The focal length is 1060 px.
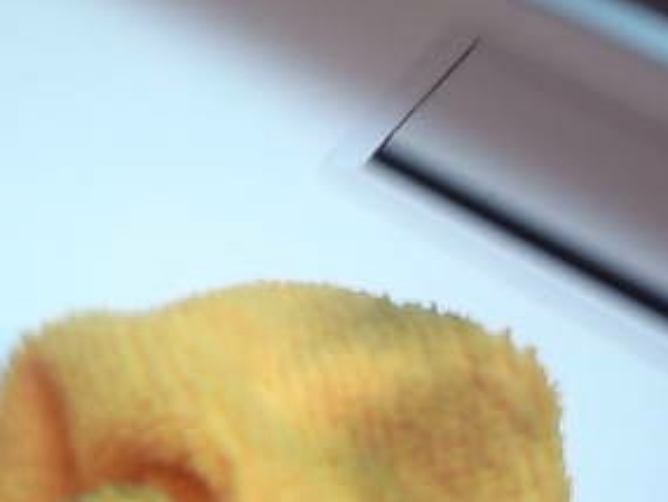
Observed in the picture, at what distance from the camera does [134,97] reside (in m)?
0.425

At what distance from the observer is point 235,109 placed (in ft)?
1.405

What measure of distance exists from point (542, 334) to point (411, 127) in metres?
0.107

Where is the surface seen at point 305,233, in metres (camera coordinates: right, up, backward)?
(-0.010, 0.006, -0.391)

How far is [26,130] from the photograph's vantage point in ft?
1.330

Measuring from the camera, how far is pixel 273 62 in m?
0.449

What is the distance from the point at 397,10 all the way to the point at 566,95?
84 millimetres

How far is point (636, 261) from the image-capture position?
40.4 cm

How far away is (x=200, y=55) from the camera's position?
445 millimetres

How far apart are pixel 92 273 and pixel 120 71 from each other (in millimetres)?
104

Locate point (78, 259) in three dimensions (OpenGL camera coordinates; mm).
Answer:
(-89, -3, -369)

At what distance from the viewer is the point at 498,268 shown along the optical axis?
39.3 cm

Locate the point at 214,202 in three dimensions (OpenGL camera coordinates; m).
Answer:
(-0.044, 0.018, -0.394)

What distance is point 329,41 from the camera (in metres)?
0.463

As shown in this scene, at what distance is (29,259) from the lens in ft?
1.200

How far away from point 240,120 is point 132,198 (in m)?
0.059

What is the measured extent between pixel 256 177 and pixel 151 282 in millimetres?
65
